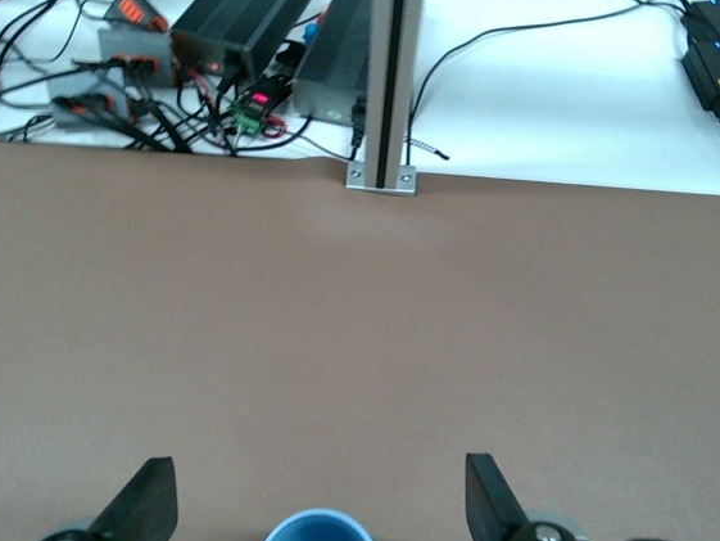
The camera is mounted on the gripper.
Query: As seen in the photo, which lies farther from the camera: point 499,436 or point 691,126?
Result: point 691,126
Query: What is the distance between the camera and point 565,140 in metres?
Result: approximately 0.64 m
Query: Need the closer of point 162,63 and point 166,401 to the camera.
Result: point 166,401
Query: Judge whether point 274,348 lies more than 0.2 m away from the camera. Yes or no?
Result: yes
